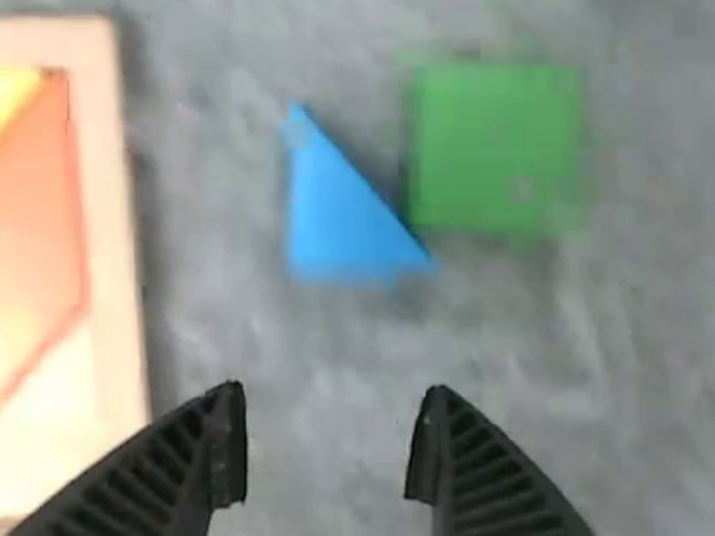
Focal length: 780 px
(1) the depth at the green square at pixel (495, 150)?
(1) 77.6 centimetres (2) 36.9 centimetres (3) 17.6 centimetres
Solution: (3) 17.6 centimetres
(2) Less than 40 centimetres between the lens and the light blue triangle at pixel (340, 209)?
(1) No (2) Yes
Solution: (2) Yes
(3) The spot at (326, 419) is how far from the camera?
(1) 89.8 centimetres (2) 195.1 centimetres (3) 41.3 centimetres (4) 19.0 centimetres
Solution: (4) 19.0 centimetres
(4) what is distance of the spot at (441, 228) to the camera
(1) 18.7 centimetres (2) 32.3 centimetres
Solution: (1) 18.7 centimetres
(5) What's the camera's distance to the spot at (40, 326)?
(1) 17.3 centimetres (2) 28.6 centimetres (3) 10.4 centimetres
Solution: (1) 17.3 centimetres
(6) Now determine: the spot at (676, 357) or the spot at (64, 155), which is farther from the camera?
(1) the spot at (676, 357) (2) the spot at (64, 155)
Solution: (1) the spot at (676, 357)
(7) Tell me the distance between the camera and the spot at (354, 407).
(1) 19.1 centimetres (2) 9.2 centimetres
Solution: (1) 19.1 centimetres
